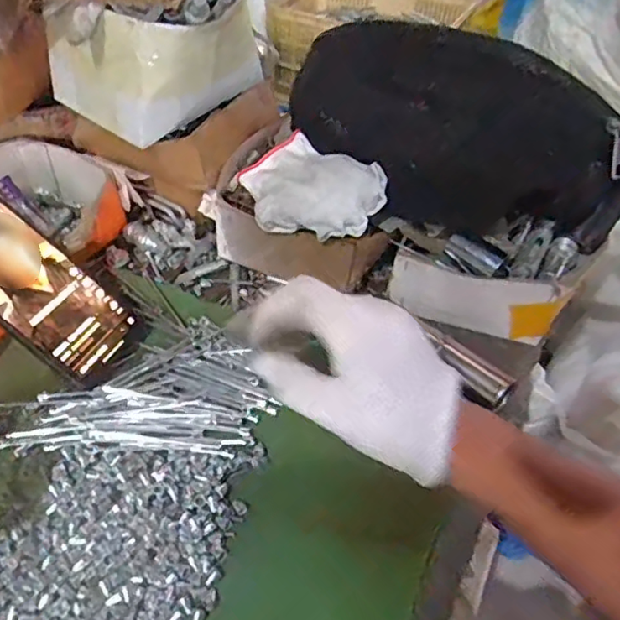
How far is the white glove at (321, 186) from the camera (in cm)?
46.4
